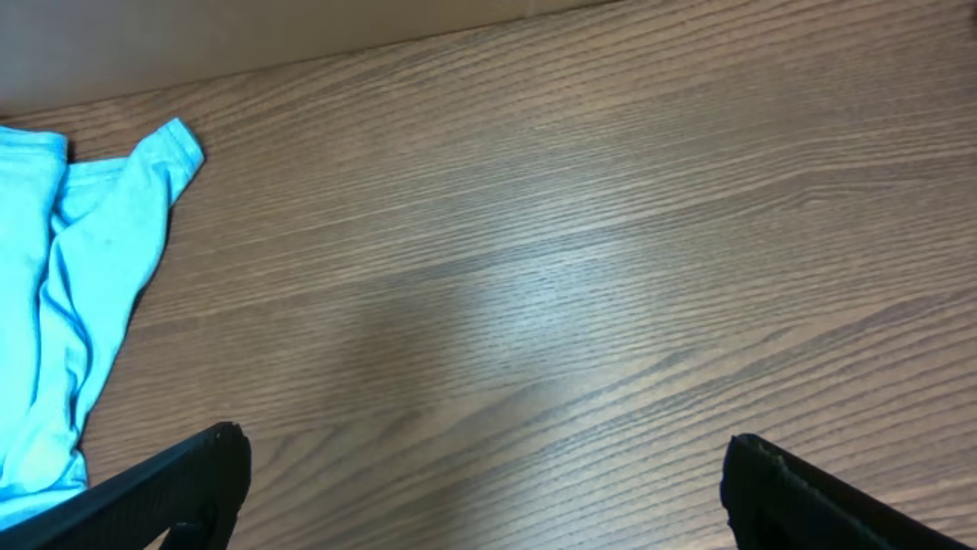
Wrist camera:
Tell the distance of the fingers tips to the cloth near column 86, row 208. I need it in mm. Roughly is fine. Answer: 369 mm
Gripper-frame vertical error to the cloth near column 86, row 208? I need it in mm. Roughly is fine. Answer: down 32 mm
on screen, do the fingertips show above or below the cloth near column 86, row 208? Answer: below
